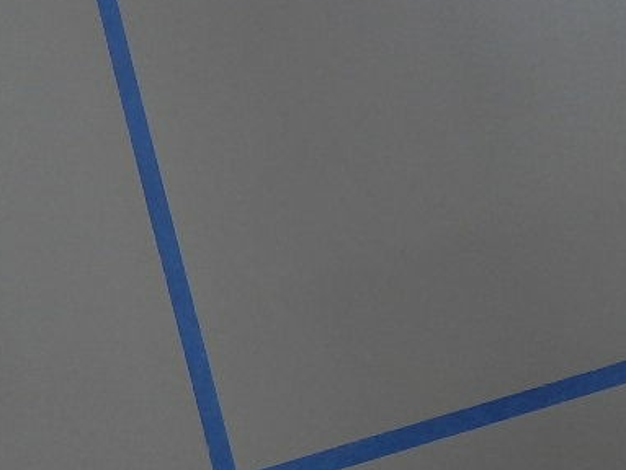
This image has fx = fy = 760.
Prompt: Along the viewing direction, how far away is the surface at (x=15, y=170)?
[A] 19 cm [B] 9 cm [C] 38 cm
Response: C

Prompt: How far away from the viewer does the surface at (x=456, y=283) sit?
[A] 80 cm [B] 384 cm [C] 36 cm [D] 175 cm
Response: C

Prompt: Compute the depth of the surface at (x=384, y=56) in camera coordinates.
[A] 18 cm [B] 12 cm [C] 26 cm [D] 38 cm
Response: D

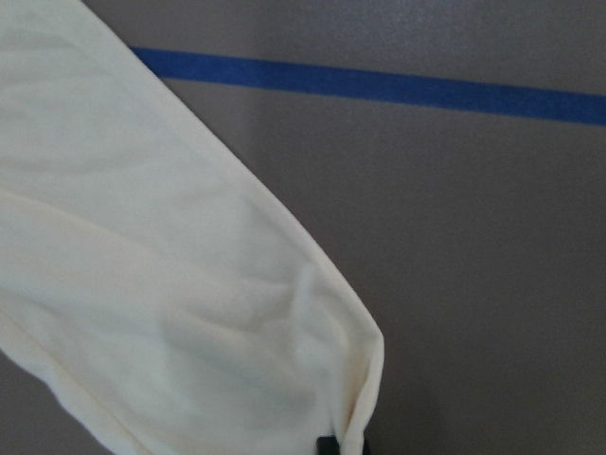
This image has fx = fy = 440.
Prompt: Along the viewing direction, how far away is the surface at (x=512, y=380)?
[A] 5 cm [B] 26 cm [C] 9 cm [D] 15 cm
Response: D

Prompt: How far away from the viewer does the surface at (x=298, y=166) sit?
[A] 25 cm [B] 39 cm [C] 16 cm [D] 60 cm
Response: C

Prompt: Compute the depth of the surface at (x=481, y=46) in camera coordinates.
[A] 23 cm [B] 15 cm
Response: B

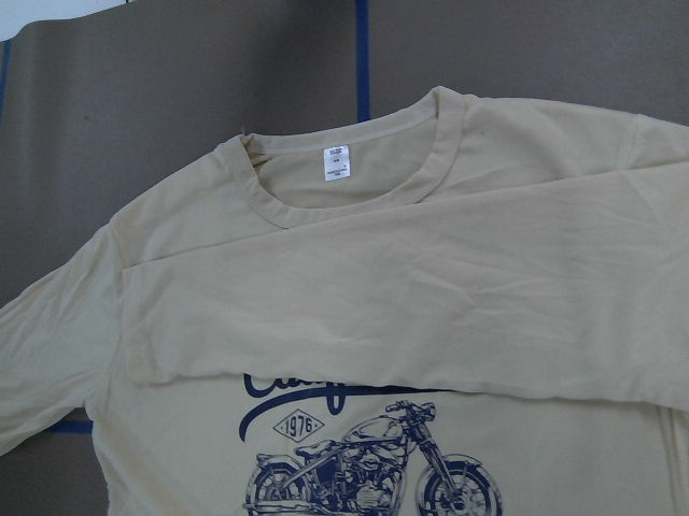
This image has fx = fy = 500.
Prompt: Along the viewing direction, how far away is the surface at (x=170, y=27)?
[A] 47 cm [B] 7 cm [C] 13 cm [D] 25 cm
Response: A

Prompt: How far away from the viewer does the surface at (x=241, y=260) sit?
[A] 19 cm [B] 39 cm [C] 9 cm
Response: B

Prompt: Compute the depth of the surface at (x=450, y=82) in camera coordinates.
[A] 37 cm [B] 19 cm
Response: A

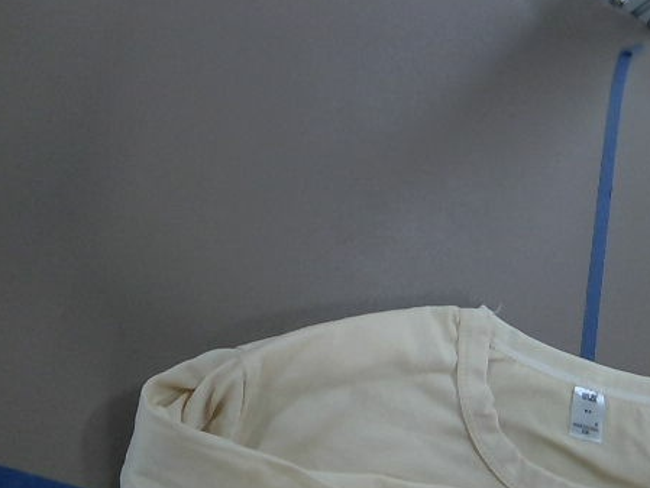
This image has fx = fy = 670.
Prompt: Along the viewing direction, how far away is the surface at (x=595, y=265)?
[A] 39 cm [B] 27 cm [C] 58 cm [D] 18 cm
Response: A

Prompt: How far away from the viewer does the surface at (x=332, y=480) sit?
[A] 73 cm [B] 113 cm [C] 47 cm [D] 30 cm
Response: D

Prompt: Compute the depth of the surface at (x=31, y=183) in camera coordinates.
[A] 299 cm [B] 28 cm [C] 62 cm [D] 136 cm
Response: B

